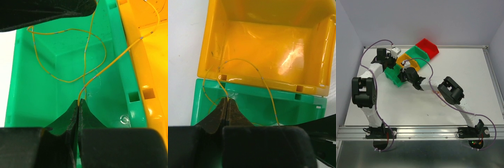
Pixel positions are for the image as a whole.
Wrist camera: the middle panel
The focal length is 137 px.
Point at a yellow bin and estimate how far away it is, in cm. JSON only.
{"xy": [268, 49], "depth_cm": 23.2}
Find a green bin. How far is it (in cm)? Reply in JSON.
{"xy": [274, 105], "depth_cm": 23.2}
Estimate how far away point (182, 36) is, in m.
0.254
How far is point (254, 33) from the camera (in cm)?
23.5
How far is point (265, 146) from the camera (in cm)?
3.0
